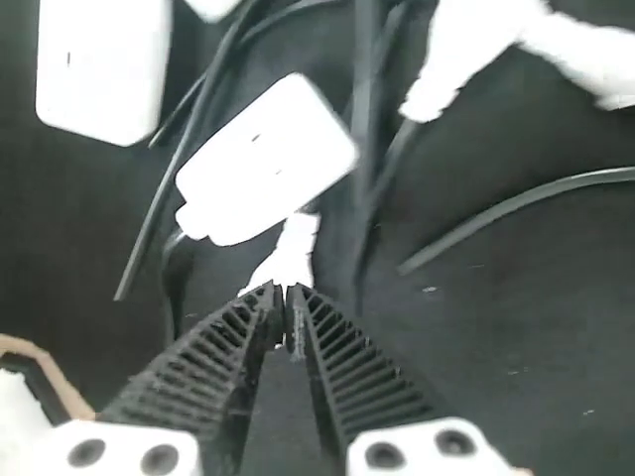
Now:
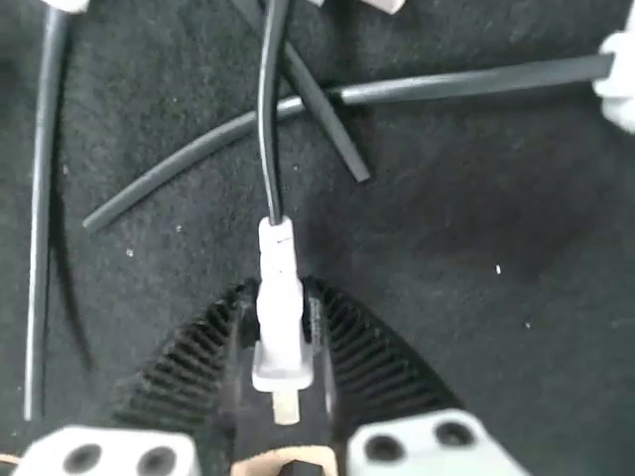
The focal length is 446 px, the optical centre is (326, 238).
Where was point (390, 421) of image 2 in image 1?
on the gripper
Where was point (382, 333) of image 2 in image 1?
on the gripper
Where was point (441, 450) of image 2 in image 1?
on the gripper
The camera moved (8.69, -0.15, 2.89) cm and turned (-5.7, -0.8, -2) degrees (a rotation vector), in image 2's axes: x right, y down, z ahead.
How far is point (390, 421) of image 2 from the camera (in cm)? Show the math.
In image 1: it moves with the camera, so can't triangulate
Depth ≈ 8.2 cm
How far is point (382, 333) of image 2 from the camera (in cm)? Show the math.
In image 1: it moves with the camera, so can't triangulate
Depth ≈ 10.7 cm
